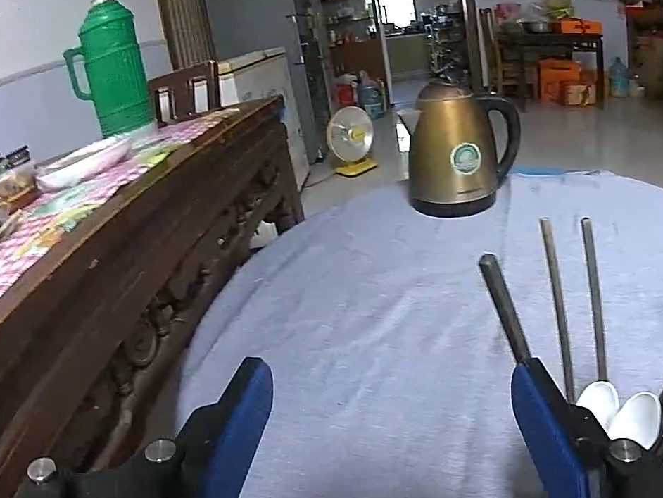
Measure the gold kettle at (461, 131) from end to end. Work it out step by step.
True span ≈ 21.6 cm
Endpoints: (455, 84), (472, 214)
Span in the image = √((472 - 455)² + (214 - 84)²) = 131 px
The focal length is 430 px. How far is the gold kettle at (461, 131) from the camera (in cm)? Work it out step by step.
Distance = focal length × true span / span in the image = 430 × 21.6 / 131 = 70.9 cm
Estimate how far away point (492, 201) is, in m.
0.727
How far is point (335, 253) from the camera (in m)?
0.655
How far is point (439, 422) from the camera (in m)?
0.366
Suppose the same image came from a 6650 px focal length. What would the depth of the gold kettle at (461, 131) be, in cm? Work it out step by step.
Distance = focal length × true span / span in the image = 6650 × 21.6 / 131 = 1096.5 cm
